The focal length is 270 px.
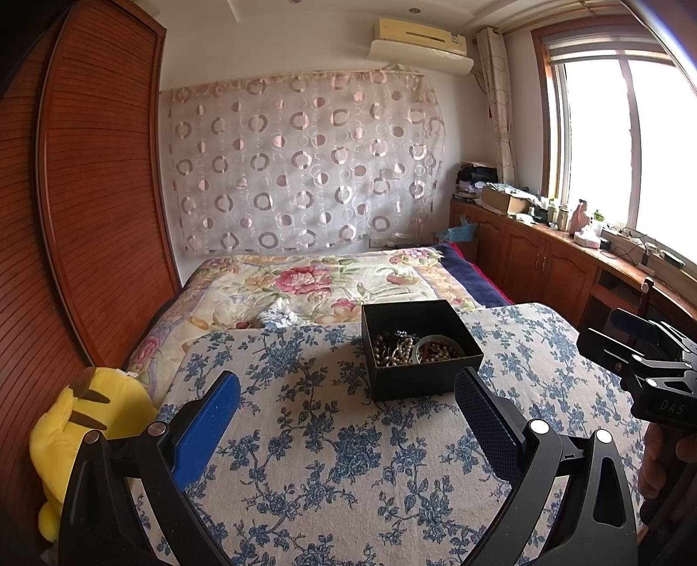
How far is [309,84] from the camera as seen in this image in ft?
5.163

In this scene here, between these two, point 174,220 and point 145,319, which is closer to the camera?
point 145,319

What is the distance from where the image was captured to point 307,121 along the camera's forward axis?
1.719 metres

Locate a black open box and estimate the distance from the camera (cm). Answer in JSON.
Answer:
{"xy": [417, 383], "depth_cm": 28.1}

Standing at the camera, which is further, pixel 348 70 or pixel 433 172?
pixel 433 172

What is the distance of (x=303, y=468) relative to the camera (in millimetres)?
219

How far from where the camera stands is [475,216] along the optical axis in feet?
6.181

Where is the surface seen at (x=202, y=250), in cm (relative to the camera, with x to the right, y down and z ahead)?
(-124.3, -38.8, 202.5)

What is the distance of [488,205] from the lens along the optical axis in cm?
173.4

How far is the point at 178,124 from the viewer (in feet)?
4.899

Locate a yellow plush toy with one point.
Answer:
(61, 443)

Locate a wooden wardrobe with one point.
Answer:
(95, 195)

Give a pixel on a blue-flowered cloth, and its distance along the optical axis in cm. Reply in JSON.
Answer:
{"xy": [330, 457], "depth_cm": 23.1}

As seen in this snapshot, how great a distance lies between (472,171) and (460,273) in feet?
3.935

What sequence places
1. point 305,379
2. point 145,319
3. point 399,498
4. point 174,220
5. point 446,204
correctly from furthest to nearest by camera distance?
point 446,204, point 174,220, point 145,319, point 305,379, point 399,498

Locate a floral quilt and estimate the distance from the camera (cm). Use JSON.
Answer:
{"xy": [314, 282], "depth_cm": 123.3}

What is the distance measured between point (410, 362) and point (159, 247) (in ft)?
4.059

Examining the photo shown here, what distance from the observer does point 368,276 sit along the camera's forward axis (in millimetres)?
1283

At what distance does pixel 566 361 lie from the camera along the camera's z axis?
313 millimetres

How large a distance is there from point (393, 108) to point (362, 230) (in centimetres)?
109.8

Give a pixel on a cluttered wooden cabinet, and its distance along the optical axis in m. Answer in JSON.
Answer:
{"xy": [545, 257], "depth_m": 1.251}

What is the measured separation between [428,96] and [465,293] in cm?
178.5

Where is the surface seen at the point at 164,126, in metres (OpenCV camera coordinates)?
(-1.495, -1.381, 1.464)
